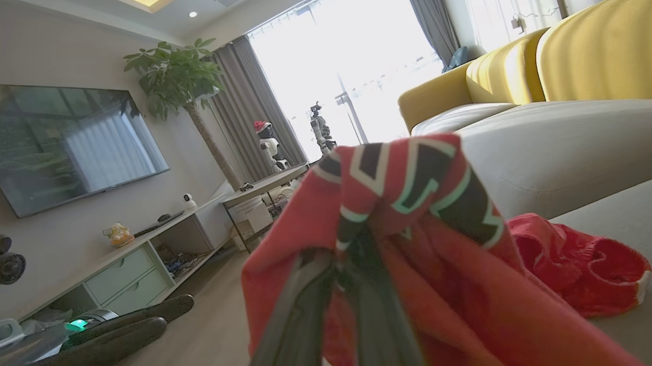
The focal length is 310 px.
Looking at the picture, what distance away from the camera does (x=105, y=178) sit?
219.0 centimetres

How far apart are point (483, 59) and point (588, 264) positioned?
90.54 inches

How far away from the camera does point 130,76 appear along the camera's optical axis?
289.2cm

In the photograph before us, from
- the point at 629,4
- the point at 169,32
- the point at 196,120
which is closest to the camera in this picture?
the point at 629,4

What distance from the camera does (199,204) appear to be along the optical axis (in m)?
2.947

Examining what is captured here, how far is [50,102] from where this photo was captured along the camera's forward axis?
2.070m

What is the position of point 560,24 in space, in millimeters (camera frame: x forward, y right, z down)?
(1298, 1045, -708)

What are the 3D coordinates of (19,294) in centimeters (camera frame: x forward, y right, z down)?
(153.4, -149.0, 54.5)

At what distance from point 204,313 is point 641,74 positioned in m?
2.161

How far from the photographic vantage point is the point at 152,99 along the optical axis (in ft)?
9.888

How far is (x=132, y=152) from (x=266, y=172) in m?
1.591

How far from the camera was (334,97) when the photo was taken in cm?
385.3

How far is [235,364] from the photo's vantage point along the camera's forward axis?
3.960ft

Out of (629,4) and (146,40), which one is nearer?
(629,4)

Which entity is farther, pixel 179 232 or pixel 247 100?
pixel 247 100

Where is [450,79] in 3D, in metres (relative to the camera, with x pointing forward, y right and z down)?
(2.617, 1.071, -0.896)

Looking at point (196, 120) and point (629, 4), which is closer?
point (629, 4)

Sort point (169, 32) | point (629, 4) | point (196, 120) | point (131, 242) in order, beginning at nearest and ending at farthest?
point (629, 4)
point (131, 242)
point (196, 120)
point (169, 32)

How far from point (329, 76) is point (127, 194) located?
2540mm

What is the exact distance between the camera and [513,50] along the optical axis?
1.642 m

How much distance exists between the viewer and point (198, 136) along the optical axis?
11.122 feet

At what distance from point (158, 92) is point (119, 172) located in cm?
114.0

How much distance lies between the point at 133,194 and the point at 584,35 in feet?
9.174
